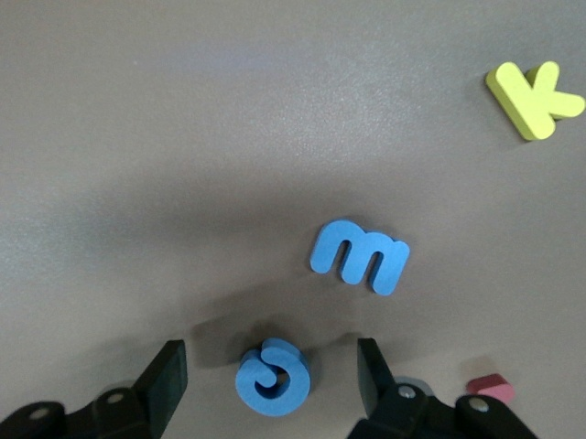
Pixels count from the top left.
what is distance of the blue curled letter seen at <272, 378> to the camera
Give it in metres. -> ~0.151 metres
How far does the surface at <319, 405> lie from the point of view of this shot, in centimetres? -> ~16.0 centimetres
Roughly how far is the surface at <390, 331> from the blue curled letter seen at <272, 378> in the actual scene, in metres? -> ~0.055 metres
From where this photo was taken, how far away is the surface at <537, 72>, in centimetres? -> ~13.1 centimetres
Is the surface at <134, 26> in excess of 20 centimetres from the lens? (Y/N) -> N
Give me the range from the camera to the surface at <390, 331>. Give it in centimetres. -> ~15.4 centimetres
